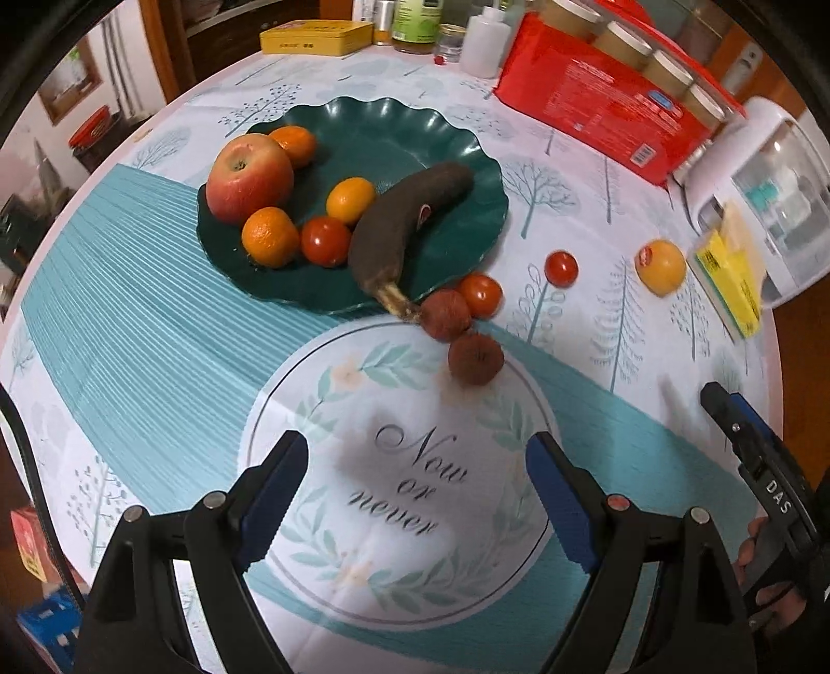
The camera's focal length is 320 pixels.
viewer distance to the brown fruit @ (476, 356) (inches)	6.9
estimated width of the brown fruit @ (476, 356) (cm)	3.2
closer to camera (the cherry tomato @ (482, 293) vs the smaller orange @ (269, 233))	smaller orange
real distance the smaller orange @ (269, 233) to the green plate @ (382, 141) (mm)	162
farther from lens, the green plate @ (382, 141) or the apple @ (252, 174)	green plate
